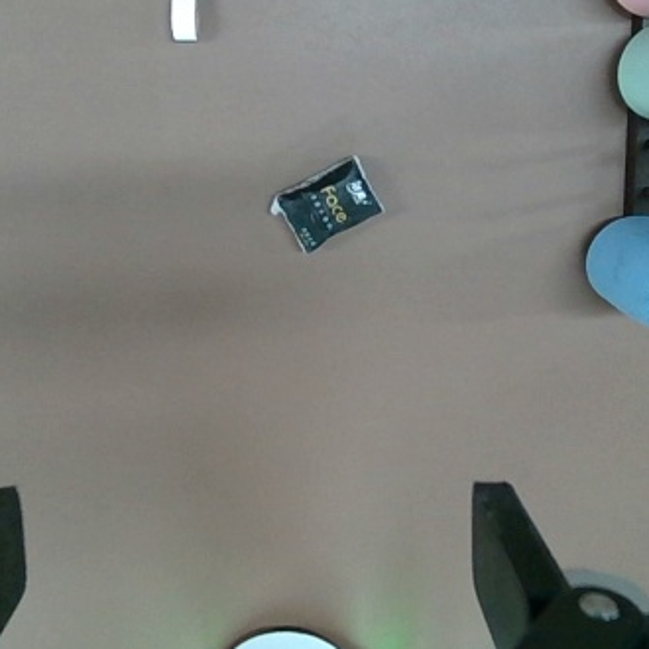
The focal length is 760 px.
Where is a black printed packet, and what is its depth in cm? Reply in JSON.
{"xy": [331, 199], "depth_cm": 61.5}
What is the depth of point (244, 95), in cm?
62.6
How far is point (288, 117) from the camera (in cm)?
62.9
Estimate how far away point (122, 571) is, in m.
0.72
